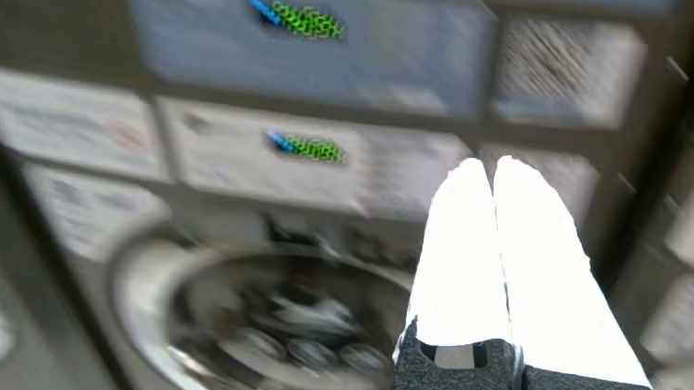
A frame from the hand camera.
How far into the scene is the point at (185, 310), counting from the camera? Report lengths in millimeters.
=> 858 mm
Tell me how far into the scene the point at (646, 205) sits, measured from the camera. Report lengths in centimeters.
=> 59 cm
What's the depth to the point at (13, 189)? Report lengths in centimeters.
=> 83 cm
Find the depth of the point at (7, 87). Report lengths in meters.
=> 0.63 m
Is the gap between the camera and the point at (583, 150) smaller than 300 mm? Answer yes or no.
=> no
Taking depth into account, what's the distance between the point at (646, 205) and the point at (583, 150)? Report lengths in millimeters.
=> 127 mm
